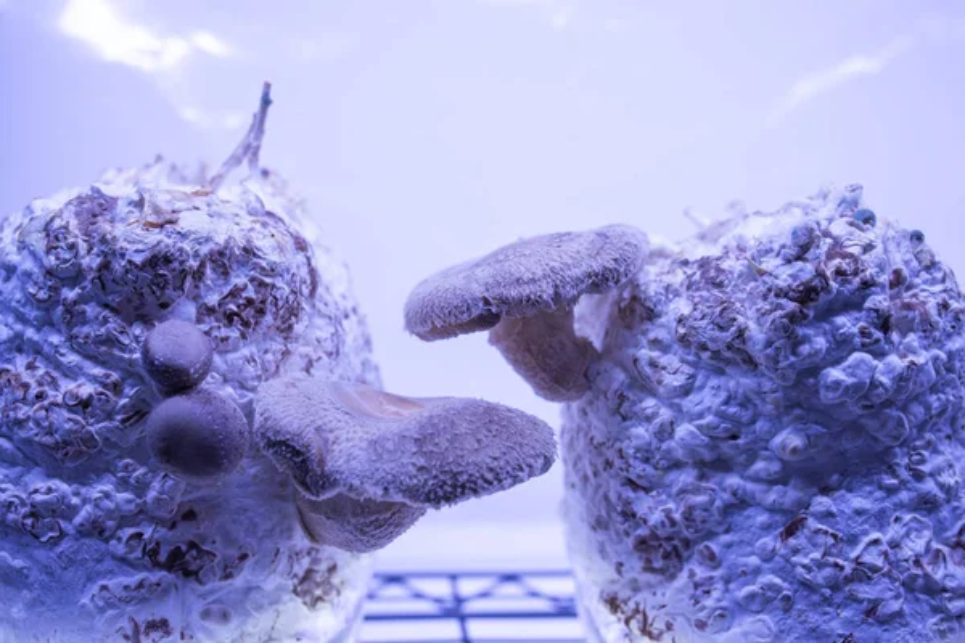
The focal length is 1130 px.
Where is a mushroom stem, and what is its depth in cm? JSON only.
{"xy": [354, 521], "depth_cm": 30.3}
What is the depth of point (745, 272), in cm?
30.1
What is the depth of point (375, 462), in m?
0.267
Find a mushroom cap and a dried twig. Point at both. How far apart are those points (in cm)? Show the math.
Mushroom cap: at (396, 441), depth: about 27.0 cm
Dried twig: at (246, 142), depth: about 35.9 cm
Gap in the image plane: about 10.1 cm
Depth gap = 35.9 - 27.0 = 8.9 cm
Distance = sqrt(gap in the image plane^2 + depth gap^2) = sqrt(10.1^2 + 8.9^2) = 13.5 cm
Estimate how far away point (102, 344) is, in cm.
29.2
